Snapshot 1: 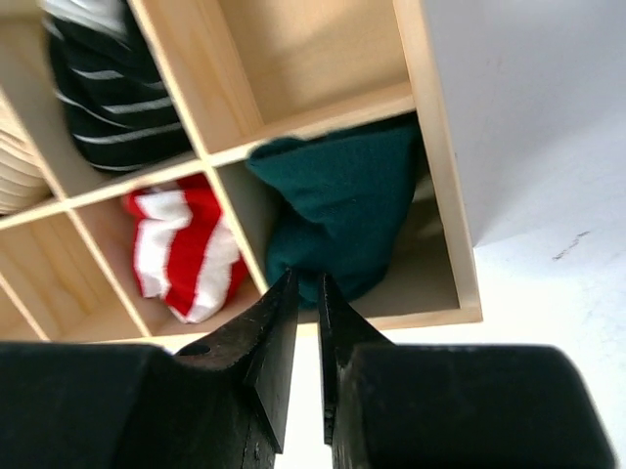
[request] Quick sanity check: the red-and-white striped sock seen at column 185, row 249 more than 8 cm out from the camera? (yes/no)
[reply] Yes.
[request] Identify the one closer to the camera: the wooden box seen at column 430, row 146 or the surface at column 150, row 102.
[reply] The wooden box seen at column 430, row 146 is the nearer one.
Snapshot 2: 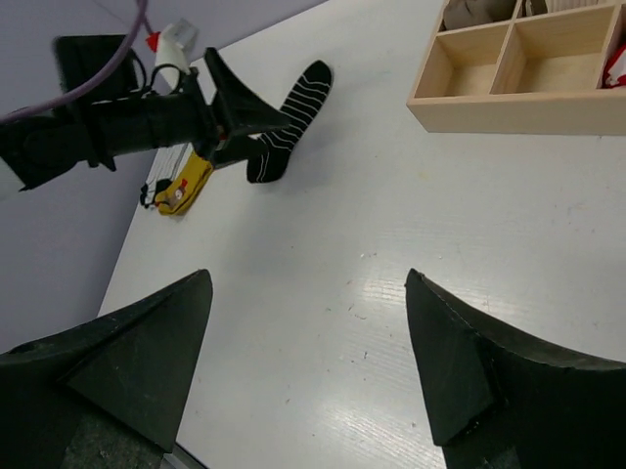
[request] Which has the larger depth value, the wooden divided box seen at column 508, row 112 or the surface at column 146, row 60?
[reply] The surface at column 146, row 60 is deeper.
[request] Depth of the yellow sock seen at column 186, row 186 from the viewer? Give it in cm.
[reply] 69.6 cm or so.
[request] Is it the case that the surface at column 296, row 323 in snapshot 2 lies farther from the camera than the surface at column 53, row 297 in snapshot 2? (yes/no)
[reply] No.
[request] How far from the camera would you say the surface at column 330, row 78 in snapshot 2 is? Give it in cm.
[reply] Somewhere near 54.5 cm.
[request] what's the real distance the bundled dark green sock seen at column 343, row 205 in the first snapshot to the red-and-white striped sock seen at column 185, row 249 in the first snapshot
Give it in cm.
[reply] 7.6 cm or so.
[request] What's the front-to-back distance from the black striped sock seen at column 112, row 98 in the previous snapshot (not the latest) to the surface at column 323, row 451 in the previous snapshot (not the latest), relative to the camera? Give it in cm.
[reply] Roughly 14.3 cm farther from the camera.
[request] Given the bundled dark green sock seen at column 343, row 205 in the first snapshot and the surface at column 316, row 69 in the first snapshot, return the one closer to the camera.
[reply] The bundled dark green sock seen at column 343, row 205 in the first snapshot sits closer.
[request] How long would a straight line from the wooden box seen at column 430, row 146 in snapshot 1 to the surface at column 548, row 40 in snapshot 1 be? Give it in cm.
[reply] About 6.9 cm apart.
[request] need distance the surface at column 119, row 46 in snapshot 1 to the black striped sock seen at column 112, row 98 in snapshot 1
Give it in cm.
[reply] Best guess: 2.1 cm.
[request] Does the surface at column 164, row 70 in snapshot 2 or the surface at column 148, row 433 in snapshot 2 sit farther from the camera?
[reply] That's the surface at column 164, row 70 in snapshot 2.
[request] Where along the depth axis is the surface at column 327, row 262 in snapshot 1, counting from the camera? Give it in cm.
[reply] 14.5 cm, roughly.
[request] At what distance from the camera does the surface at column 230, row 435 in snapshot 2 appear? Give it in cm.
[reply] The camera is 45.5 cm from the surface at column 230, row 435 in snapshot 2.
